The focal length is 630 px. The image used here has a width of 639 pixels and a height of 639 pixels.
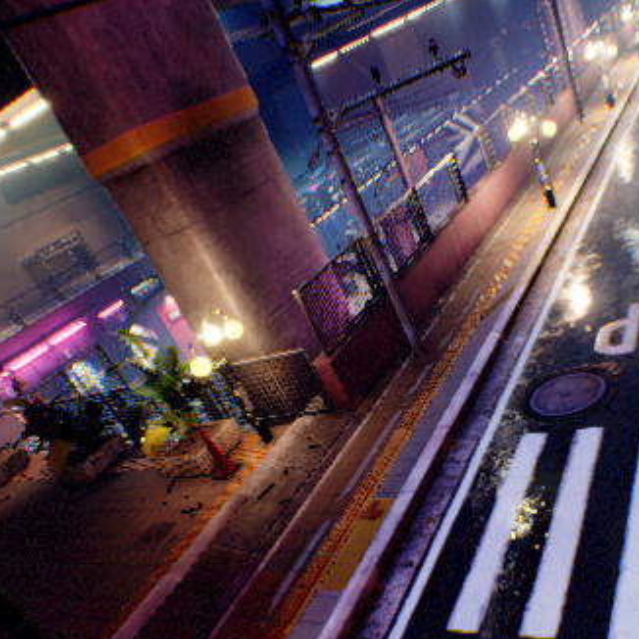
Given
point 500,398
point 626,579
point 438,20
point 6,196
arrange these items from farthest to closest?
point 6,196, point 438,20, point 500,398, point 626,579

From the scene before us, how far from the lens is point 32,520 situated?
12.0 metres

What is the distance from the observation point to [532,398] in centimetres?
868

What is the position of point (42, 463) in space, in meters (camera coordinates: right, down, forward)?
(-6.23, 3.40, 14.87)

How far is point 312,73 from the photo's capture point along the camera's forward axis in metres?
54.2

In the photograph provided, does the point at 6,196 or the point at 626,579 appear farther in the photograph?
the point at 6,196

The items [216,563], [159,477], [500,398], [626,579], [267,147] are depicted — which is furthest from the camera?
[267,147]

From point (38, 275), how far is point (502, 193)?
48.8m

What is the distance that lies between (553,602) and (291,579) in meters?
3.14

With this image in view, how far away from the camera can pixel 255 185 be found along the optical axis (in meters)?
12.1

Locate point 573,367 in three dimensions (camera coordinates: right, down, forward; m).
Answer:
(3.79, 0.72, 8.94)

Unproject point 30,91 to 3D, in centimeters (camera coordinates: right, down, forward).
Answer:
(-474, -368, 1210)

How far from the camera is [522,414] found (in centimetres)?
843

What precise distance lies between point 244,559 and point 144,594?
1.36 metres

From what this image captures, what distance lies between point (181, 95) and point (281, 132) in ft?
181

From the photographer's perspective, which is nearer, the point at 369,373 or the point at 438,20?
the point at 369,373

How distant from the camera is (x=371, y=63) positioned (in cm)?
5145

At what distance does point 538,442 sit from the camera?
7680 millimetres

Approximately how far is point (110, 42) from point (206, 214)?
2.60 m

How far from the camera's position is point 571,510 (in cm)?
629

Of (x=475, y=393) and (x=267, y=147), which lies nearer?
(x=475, y=393)

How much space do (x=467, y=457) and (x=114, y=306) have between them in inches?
1120

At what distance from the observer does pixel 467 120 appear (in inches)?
1917
